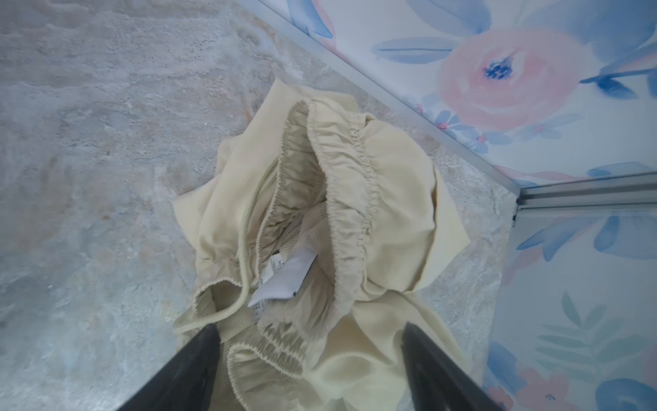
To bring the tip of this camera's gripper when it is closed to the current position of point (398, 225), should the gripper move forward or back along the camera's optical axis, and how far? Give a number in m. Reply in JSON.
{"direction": "forward", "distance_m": 0.053}

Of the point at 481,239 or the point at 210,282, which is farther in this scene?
the point at 481,239

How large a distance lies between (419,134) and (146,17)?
31.8cm

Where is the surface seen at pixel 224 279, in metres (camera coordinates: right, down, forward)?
(-0.062, 0.049, 0.161)

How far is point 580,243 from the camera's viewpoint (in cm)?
34.0

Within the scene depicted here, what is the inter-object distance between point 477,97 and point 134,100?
1.202ft

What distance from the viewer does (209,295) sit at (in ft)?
0.554

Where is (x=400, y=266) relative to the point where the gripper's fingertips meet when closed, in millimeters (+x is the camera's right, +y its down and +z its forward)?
(59, -12, 58)

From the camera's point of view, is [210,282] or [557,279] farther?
[557,279]

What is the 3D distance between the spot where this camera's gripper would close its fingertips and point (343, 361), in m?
0.092

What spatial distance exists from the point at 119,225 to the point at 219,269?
10.2cm

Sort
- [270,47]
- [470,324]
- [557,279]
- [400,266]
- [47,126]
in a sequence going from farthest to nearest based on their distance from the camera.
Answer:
[557,279] → [470,324] → [270,47] → [47,126] → [400,266]

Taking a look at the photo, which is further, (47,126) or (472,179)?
(472,179)

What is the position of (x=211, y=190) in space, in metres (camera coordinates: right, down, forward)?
(-0.092, -0.012, 0.209)

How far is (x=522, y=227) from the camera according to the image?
0.413 metres

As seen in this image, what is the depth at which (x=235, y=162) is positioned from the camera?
0.203 meters

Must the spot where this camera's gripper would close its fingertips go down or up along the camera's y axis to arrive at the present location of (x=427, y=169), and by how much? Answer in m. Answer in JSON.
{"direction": "up", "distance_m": 0.073}

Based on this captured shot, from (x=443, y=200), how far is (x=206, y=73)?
23.4cm

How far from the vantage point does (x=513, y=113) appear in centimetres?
28.2

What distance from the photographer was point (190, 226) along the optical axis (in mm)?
207

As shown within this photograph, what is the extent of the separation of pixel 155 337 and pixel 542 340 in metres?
0.500

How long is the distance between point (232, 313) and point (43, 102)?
8.49 inches

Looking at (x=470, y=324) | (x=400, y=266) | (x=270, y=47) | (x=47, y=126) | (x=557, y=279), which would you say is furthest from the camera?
(x=557, y=279)

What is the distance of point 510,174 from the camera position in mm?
390

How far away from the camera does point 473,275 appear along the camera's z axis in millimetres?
330

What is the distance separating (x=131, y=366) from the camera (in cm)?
19.3

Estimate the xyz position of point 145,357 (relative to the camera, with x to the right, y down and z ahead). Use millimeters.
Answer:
(-143, 123, 197)
